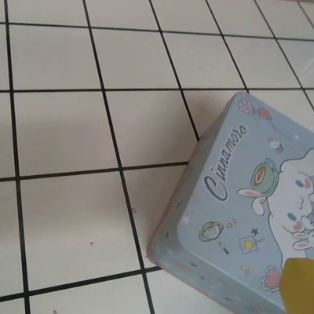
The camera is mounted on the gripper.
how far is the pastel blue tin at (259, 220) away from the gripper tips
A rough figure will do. ~18 centimetres
